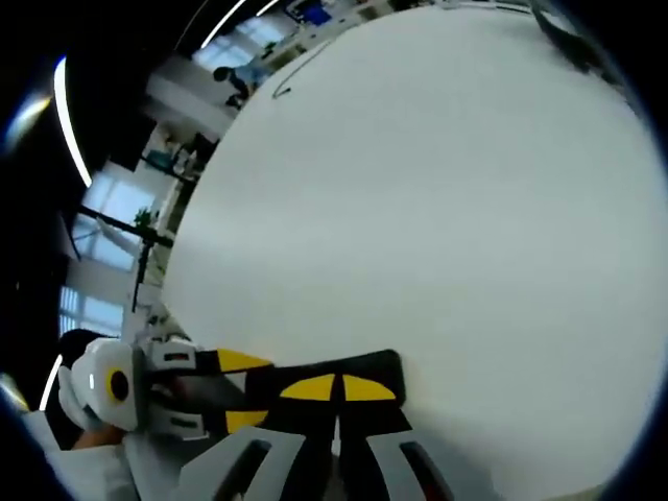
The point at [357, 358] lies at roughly 5 inches from the camera.
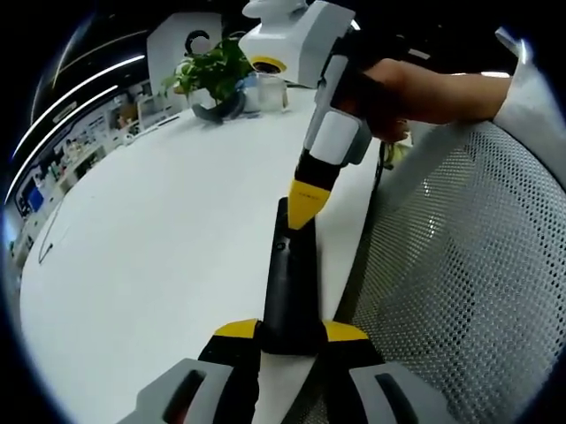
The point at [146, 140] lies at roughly 20 inches from the camera.
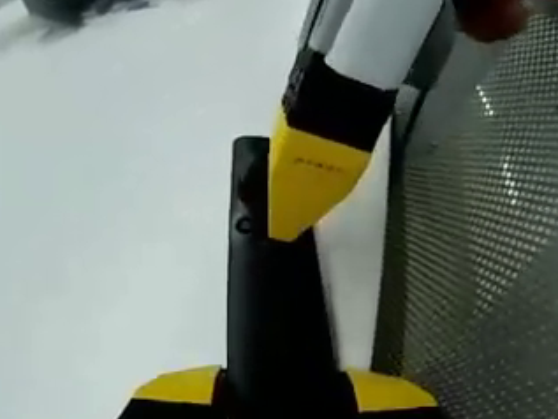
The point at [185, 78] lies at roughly 11 inches from the camera.
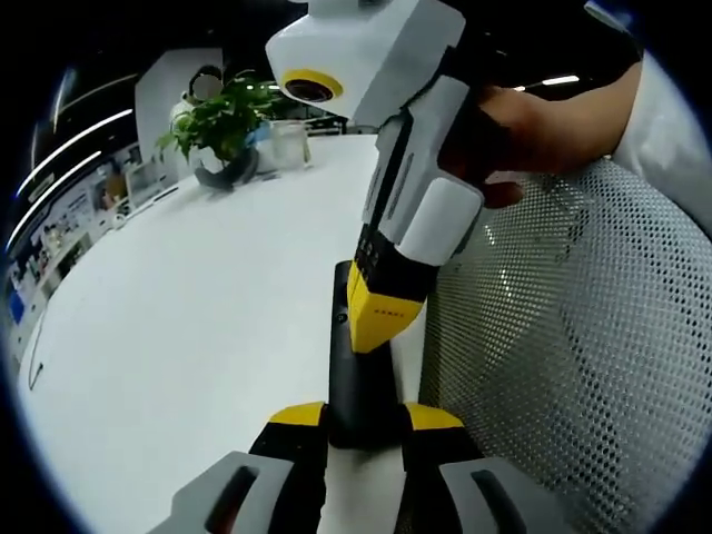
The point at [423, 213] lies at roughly 3 inches from the camera.
